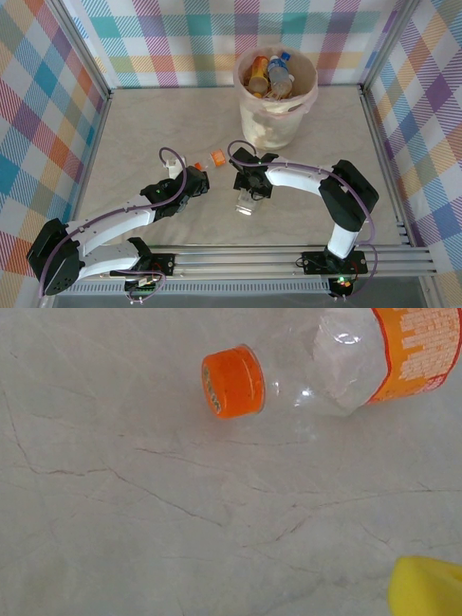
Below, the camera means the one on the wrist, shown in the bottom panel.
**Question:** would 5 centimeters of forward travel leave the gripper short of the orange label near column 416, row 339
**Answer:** yes

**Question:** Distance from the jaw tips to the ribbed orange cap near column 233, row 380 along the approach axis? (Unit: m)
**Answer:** 0.100

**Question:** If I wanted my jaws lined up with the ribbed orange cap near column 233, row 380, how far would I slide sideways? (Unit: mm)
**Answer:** right: 24

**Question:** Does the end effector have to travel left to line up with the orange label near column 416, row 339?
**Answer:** no

